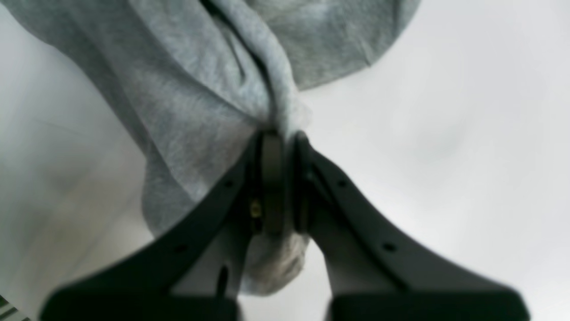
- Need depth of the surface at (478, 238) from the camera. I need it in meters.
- 0.241 meters
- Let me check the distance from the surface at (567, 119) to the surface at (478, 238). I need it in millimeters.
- 146 millimeters
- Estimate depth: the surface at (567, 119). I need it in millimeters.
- 236 millimeters
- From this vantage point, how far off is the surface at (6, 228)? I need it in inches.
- 8.2 inches
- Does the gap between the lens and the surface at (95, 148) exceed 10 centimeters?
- Yep
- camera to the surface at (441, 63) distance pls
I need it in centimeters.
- 23.1 centimeters
